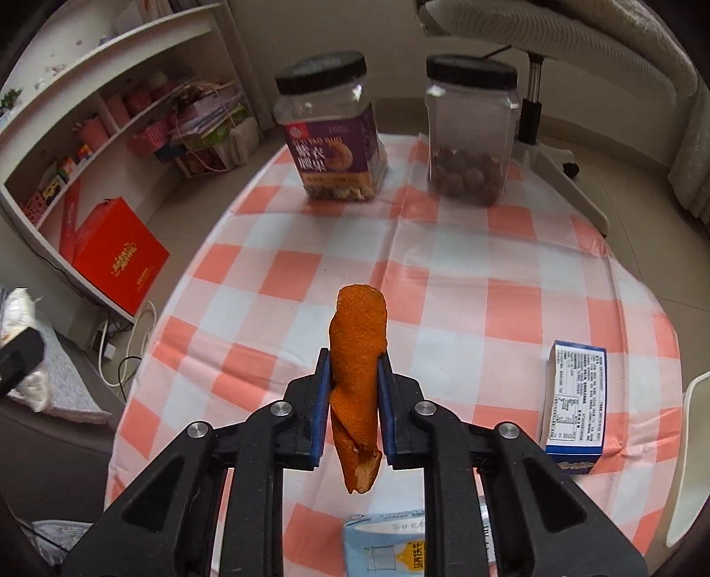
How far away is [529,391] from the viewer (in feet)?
0.57

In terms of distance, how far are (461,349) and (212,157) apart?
1.19 meters

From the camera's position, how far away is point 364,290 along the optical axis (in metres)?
0.12

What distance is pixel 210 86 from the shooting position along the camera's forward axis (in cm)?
73.4

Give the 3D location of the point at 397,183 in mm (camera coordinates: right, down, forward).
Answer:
(53, -132, 319)

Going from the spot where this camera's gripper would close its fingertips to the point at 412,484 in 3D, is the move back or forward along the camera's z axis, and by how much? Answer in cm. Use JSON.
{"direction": "forward", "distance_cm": 2.7}

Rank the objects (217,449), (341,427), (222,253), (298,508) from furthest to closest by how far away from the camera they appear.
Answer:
(222,253) → (298,508) → (341,427) → (217,449)

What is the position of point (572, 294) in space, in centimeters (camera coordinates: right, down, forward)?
(20.9, 0.4, 20.3)

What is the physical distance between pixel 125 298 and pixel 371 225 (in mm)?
812

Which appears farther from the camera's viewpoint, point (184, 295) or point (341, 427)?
point (184, 295)

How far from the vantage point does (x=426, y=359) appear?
20.6 centimetres

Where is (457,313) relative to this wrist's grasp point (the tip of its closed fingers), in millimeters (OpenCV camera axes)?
(86, -17, 92)

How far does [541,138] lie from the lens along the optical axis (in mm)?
785

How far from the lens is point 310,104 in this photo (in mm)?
213

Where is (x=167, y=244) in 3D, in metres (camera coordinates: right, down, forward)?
(-0.693, -0.169, 0.827)

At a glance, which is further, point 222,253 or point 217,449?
point 222,253

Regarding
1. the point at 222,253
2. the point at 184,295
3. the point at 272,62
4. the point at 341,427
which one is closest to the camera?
the point at 341,427

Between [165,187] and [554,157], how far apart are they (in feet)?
5.22

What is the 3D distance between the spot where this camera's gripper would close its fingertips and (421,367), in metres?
0.09

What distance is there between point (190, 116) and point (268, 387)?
105.7 centimetres

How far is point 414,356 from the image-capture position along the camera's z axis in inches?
8.22

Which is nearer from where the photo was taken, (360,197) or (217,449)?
(217,449)

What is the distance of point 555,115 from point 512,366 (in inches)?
45.57

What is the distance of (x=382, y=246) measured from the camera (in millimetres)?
271

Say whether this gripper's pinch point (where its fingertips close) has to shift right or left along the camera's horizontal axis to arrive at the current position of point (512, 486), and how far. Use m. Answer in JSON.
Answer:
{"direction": "right", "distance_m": 0.037}

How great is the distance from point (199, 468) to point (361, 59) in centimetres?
30.3

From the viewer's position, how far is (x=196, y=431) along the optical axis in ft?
0.20
